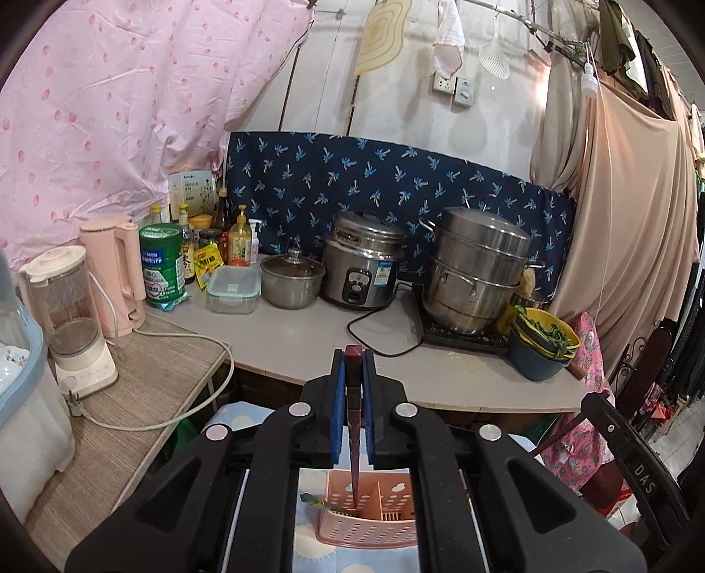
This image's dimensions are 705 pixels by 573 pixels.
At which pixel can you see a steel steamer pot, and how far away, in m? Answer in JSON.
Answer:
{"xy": [478, 269], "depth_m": 0.624}

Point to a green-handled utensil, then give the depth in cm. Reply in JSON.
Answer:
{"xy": [315, 500], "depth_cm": 16.4}

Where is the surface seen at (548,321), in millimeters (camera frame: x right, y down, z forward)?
(641, 116, 719)

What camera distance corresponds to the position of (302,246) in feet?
3.520

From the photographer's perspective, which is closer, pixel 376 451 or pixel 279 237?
pixel 376 451

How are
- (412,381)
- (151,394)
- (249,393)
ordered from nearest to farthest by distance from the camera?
(151,394), (412,381), (249,393)

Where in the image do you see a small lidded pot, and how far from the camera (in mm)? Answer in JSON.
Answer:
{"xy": [292, 276], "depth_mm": 717}

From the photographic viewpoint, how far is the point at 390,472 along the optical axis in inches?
9.83

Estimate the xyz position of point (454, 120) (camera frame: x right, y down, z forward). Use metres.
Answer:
(0.406, -0.665, 0.894)

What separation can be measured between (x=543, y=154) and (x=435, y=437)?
49.70 inches

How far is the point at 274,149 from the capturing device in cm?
90.3

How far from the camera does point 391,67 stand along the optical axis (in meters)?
0.826

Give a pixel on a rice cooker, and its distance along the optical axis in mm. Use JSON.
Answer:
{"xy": [364, 265], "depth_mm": 740}

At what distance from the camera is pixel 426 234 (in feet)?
3.218

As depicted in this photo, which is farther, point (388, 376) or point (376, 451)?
point (388, 376)

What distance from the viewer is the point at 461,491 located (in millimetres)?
43

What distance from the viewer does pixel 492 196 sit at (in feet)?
2.900

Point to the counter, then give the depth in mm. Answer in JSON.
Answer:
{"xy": [309, 344], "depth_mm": 623}

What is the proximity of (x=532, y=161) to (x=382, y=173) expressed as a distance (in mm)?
700

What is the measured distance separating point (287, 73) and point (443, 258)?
984 mm

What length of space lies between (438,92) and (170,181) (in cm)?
106.0

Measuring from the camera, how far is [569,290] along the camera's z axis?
83.7cm

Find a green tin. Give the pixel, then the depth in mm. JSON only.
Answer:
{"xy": [161, 265], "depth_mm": 544}
